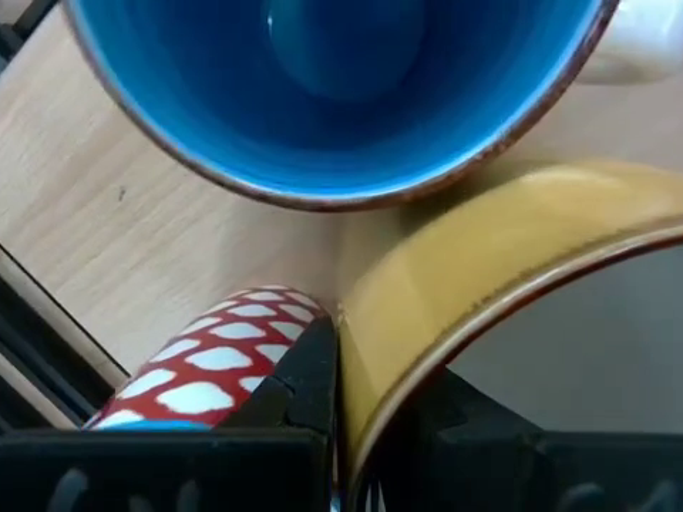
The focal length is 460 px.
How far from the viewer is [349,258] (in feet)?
0.61

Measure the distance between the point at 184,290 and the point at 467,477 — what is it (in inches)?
6.61

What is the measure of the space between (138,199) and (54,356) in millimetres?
128

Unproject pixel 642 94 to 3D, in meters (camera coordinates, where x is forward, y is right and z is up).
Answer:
(0.165, 0.103, 0.056)

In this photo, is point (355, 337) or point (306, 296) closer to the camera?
point (355, 337)

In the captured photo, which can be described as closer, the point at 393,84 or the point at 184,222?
the point at 393,84

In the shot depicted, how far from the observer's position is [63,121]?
0.18m

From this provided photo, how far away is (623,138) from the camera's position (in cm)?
16.9

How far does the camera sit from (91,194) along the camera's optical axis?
187 millimetres

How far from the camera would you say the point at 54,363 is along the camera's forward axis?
0.25 m

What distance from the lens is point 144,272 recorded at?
19.6 centimetres

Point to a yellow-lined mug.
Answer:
(522, 285)

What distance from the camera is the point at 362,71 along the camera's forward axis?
0.17 metres

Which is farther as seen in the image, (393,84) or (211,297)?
(211,297)

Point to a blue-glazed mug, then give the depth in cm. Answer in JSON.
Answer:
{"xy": [343, 86], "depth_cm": 16.8}

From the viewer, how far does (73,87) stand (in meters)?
0.17

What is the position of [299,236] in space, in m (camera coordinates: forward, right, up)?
(0.187, -0.017, 0.008)

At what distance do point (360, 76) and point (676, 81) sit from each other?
0.351ft

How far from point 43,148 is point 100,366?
0.13m
